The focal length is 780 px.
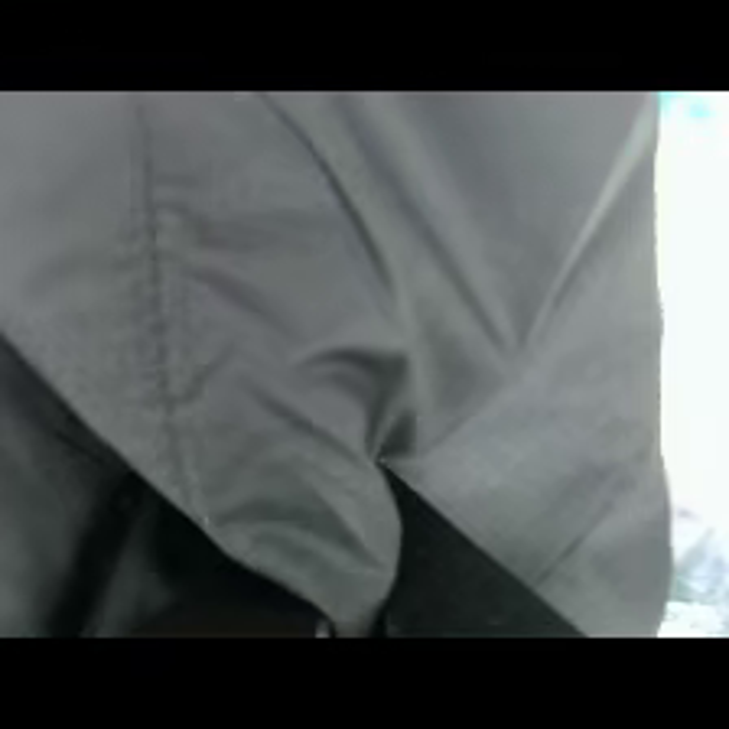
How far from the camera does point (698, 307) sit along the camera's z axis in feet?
0.687

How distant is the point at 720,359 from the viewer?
21.1cm

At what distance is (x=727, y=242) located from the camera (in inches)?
7.89
